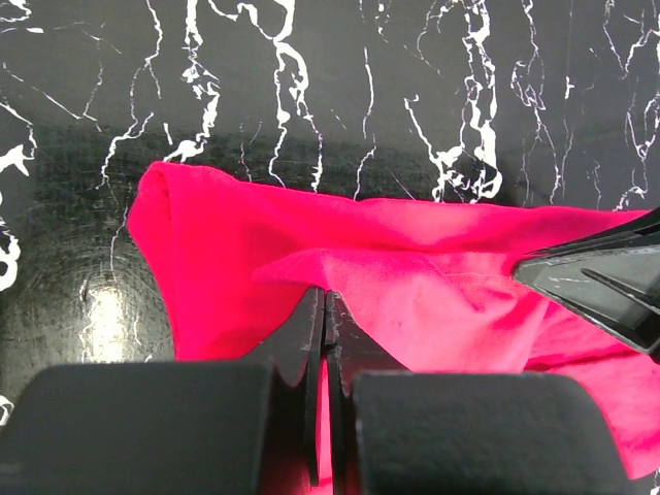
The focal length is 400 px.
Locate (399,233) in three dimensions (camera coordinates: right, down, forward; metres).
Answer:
(0.041, -0.011, 0.240)

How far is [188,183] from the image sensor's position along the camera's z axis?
0.193 m

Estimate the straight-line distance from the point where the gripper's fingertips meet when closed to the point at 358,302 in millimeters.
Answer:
53

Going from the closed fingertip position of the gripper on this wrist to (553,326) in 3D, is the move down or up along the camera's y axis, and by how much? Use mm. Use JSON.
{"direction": "down", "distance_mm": 35}

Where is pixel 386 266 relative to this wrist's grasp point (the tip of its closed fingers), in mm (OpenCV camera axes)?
(30, -11, 59)

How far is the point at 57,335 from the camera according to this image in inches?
7.99

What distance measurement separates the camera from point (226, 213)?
0.202m

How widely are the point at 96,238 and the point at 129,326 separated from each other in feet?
0.161

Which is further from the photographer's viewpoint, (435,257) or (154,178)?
(435,257)

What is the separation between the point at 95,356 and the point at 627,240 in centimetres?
28.9

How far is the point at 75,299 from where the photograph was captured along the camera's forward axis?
0.671 ft

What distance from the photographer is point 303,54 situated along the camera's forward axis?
0.232m

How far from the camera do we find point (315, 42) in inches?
9.19

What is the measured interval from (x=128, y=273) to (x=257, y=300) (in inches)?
2.75

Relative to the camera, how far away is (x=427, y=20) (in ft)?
0.832

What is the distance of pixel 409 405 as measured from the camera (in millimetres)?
32

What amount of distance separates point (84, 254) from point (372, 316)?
15.1 cm

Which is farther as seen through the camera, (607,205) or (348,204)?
(607,205)

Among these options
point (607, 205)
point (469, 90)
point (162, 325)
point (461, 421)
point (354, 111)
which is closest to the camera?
point (461, 421)

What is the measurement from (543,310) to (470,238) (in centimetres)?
6.3

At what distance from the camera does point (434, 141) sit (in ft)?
0.855

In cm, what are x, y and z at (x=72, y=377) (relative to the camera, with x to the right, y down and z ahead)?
(-2.2, 1.1, 3.3)

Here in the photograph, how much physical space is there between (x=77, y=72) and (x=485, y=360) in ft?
0.895

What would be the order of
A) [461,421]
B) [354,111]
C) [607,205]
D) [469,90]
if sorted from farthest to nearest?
[607,205] → [469,90] → [354,111] → [461,421]

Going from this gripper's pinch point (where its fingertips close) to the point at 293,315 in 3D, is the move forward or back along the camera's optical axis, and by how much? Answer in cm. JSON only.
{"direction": "back", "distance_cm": 3.0}

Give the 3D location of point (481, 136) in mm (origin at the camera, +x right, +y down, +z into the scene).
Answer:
(101, -78, 271)

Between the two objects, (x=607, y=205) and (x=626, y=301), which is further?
(x=607, y=205)
